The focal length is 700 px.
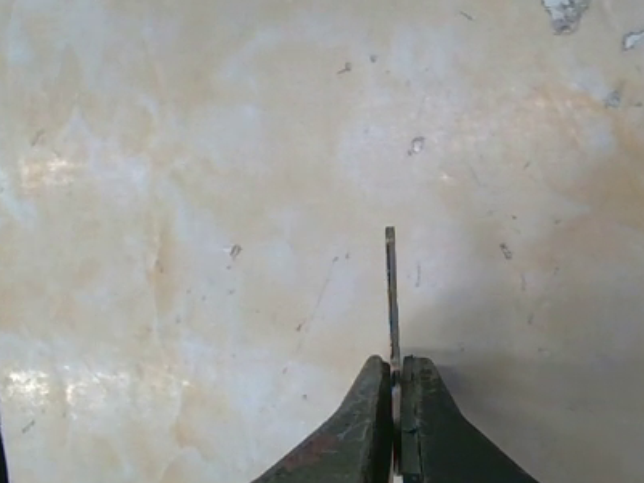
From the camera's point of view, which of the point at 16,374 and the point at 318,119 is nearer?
the point at 318,119

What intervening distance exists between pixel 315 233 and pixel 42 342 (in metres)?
0.090

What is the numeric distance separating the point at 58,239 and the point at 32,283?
0.052ft

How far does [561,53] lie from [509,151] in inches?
0.82

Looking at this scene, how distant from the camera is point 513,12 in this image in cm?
13.3

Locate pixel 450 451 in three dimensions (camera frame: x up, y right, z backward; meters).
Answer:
(-0.028, 0.017, -0.089)

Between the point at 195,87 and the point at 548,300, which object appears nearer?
the point at 548,300

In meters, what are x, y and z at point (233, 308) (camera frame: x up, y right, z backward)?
(-0.016, -0.020, -0.170)

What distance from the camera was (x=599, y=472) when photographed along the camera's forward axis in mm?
135

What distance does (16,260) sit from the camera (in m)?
0.200

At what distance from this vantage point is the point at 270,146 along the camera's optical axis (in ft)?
0.526

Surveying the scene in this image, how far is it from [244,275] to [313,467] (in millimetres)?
86

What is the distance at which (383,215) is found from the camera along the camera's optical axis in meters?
0.150

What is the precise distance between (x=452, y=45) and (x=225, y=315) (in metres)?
0.082

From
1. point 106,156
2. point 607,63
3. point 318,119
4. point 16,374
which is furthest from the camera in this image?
point 16,374

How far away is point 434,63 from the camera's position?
0.463 feet

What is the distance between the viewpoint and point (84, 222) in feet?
0.616

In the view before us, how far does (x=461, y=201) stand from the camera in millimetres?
142

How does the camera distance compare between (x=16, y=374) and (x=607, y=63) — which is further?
(x=16, y=374)

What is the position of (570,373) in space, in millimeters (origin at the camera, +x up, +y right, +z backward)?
(-27, 51, -135)

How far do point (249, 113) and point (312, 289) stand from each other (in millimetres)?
42

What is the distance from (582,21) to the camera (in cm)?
12.7

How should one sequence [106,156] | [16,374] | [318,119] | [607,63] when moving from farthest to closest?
1. [16,374]
2. [106,156]
3. [318,119]
4. [607,63]
